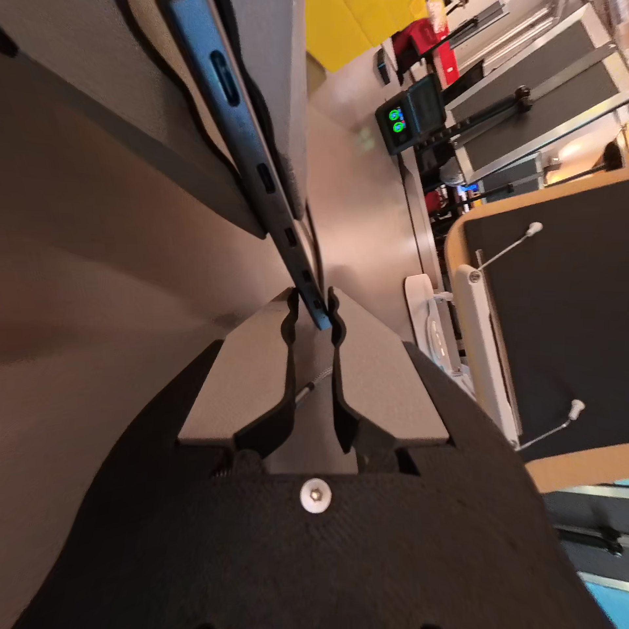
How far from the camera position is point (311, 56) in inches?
10.86

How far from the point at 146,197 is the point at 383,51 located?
2.038 ft

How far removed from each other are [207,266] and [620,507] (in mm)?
1003

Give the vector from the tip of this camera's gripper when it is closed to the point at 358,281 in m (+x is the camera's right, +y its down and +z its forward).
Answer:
(0.046, -0.019, 0.119)

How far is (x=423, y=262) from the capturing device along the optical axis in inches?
19.95

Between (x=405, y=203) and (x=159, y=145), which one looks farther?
(x=405, y=203)

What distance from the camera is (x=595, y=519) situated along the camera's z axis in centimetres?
62.7

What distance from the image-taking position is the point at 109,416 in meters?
0.093

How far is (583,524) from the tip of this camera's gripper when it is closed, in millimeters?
969

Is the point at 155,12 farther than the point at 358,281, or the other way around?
the point at 358,281

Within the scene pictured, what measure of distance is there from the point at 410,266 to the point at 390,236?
0.264 feet

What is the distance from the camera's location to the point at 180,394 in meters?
0.074

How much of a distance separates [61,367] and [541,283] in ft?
1.303

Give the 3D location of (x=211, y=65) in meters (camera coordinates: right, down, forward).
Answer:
(-0.021, -0.050, 0.053)

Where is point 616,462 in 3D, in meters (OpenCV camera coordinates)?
(0.342, 0.167, 0.299)

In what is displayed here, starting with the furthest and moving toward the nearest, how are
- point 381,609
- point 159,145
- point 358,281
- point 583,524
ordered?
point 583,524, point 358,281, point 159,145, point 381,609

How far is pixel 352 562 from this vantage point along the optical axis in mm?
42

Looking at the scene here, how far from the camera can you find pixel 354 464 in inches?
8.12

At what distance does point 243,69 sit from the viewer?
63 mm

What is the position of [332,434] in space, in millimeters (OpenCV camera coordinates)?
(13, 87, 191)

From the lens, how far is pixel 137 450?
60 mm

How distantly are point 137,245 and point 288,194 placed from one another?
7.1cm

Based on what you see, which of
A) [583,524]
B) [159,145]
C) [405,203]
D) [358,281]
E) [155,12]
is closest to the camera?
[159,145]

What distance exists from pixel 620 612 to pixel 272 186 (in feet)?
21.212

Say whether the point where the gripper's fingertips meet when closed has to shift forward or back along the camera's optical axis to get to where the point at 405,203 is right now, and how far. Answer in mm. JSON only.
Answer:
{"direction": "forward", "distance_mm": 334}

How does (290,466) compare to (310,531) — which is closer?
(310,531)

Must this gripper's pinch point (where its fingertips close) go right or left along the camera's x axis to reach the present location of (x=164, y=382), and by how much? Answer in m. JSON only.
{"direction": "left", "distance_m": 0.061}
